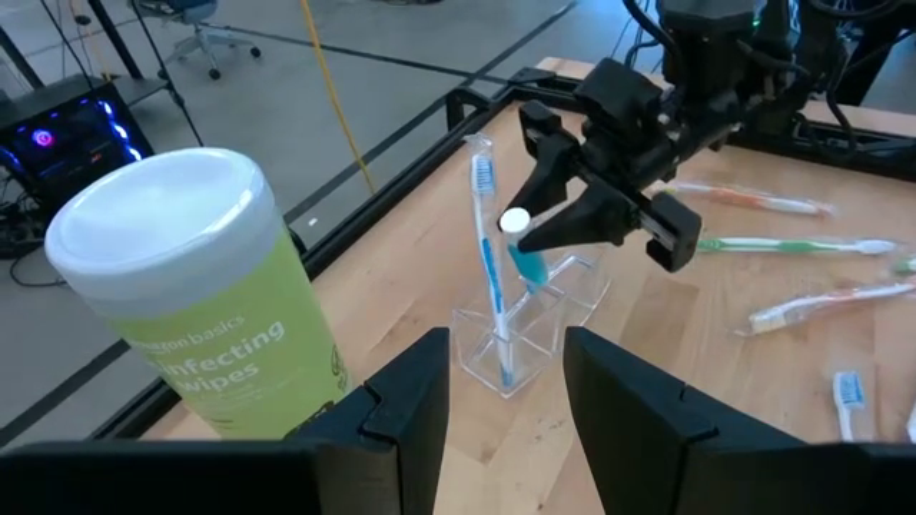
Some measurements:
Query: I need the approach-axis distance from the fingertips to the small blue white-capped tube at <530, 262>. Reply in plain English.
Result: In the gripper's forward direction, the gap from the tips to the small blue white-capped tube at <530, 262> measures 25.6cm.
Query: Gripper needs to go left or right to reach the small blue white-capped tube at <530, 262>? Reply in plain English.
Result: Relative to my fingers, the small blue white-capped tube at <530, 262> is on my right.
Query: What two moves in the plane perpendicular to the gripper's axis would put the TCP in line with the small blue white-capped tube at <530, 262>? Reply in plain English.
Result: The alignment correction needed for the small blue white-capped tube at <530, 262> in the end effector's frame is 4.4cm to the right and 7.3cm down.
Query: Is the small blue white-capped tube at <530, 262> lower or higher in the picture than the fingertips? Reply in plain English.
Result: In the picture, the small blue white-capped tube at <530, 262> appears higher than the fingertips.
